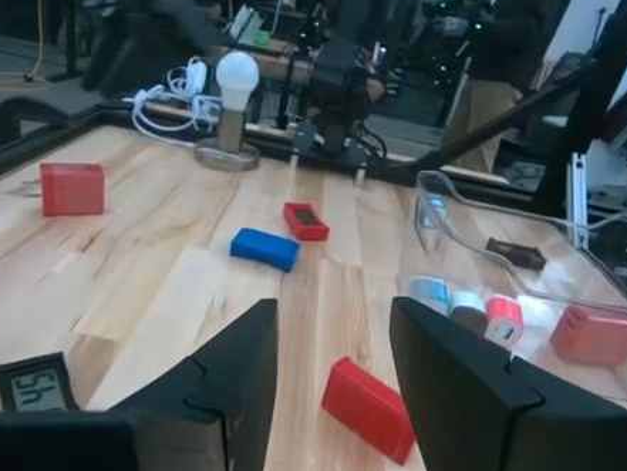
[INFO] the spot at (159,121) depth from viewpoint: 74.2 cm
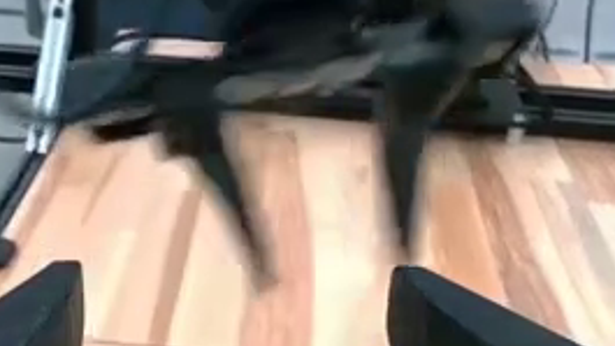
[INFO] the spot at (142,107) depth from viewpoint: 28.9 cm
